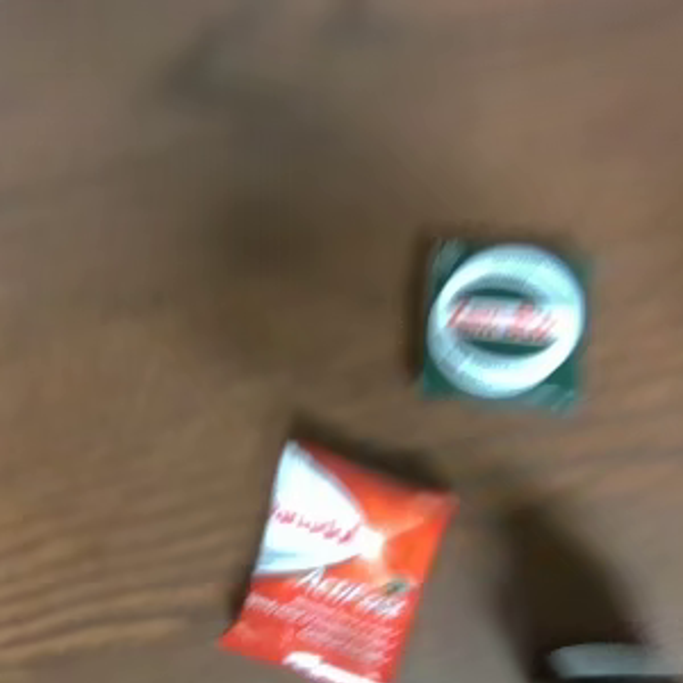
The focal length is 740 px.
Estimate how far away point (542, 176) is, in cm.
33.6
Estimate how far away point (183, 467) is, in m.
0.339
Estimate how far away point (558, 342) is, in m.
0.295
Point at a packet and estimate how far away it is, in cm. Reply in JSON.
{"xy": [356, 524], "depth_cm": 28.6}
